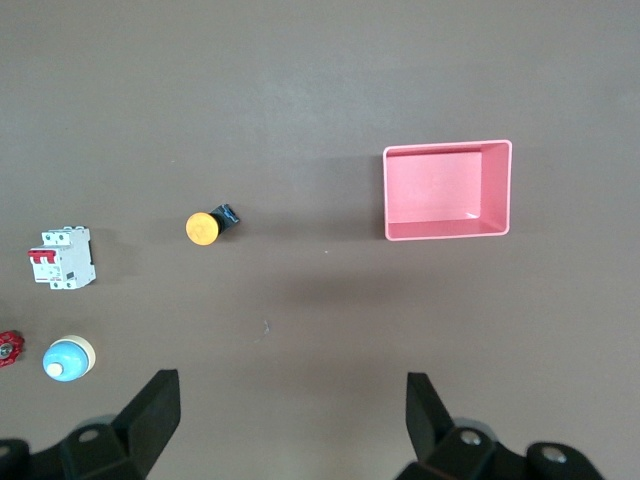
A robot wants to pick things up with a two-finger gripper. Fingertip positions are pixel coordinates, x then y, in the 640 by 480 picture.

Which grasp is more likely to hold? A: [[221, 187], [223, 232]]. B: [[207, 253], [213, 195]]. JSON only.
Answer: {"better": "B", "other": "finger_hits_object"}

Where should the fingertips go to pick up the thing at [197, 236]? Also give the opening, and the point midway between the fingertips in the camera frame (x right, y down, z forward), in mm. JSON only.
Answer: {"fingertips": [[198, 203], [222, 245]], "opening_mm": 59, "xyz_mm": [-138, -21, 478]}

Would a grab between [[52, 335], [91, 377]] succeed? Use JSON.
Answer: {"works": true}

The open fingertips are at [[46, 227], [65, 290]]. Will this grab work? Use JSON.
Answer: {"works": true}

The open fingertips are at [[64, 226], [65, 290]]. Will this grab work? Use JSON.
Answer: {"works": true}

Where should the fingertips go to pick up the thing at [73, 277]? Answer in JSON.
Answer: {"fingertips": [[58, 225], [69, 291]]}

